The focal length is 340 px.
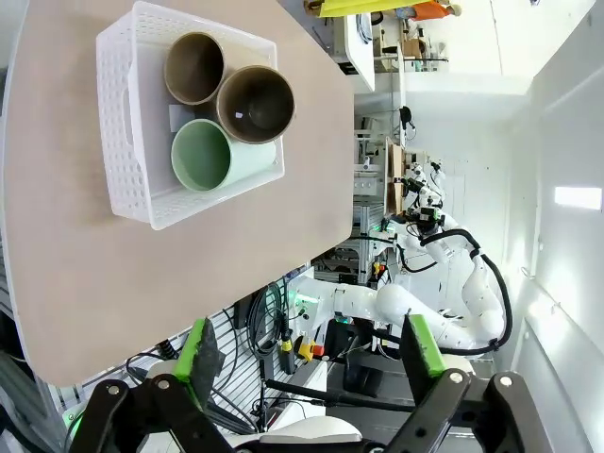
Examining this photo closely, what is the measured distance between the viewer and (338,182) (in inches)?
41.73

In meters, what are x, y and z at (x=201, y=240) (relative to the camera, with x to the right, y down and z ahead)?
(-0.141, 0.012, 0.469)

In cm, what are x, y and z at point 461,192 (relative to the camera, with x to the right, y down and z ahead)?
(226.9, -54.5, 447.1)

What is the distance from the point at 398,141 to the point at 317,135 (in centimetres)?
294.1

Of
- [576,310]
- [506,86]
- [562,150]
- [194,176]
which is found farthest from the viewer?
[506,86]

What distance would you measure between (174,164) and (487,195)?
4.83 metres

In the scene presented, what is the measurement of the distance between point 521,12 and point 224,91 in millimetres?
5213

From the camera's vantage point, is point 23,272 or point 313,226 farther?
point 313,226

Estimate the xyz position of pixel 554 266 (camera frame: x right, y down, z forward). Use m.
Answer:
(2.529, 0.352, 2.757)

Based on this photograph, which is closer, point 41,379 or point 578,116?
point 41,379

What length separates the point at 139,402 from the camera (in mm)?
92

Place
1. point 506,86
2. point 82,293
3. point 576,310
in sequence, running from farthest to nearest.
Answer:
point 506,86, point 576,310, point 82,293

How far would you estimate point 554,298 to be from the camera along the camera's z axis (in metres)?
2.67

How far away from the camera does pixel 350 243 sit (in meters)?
2.72

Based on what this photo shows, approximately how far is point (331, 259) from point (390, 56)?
2.69 metres

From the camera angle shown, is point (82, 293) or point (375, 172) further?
point (375, 172)

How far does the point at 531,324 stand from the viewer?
3121 millimetres

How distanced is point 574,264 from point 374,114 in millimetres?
3112

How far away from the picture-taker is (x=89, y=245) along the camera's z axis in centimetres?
29.6

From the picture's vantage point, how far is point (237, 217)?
551 millimetres

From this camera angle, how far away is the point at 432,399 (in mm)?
86

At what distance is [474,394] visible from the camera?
0.09 m

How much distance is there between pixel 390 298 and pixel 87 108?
97.2cm
